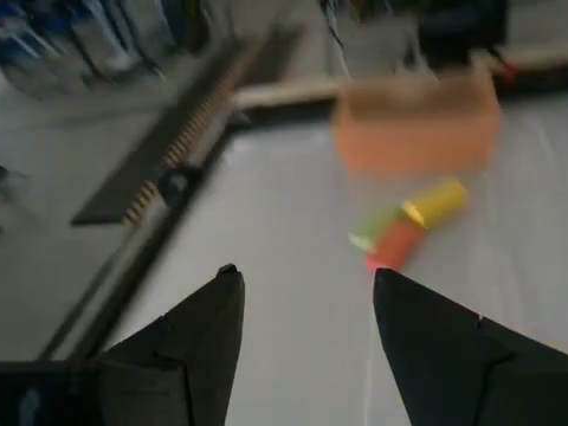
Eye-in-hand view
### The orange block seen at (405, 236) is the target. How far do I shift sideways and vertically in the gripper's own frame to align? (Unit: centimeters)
Right: 12 cm; down: 9 cm.

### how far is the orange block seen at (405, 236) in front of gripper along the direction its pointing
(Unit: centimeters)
25 cm.

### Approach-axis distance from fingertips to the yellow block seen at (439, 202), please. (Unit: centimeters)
28 cm.

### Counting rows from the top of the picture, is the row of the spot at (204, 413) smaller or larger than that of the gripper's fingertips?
Larger.

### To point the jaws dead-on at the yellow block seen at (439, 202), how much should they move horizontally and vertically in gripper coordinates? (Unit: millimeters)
Right: 158 mm; down: 66 mm.

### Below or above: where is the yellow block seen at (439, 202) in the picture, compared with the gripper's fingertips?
Above.

